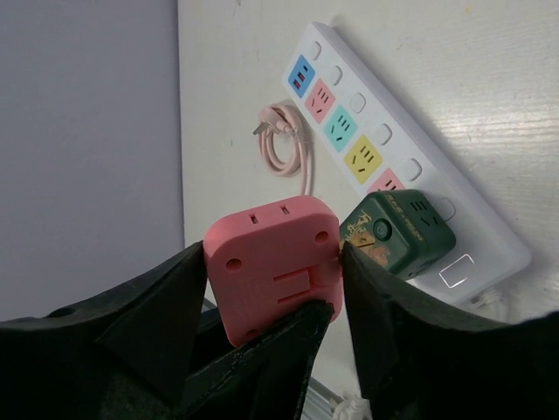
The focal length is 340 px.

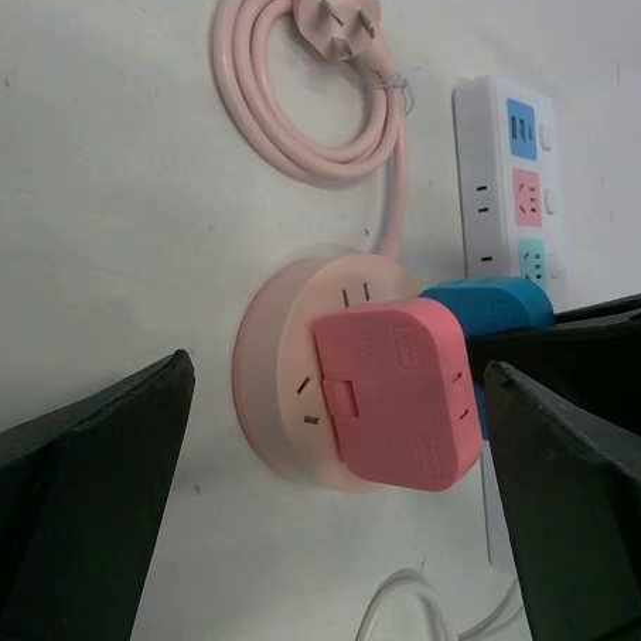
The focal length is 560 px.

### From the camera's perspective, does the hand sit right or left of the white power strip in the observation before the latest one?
left

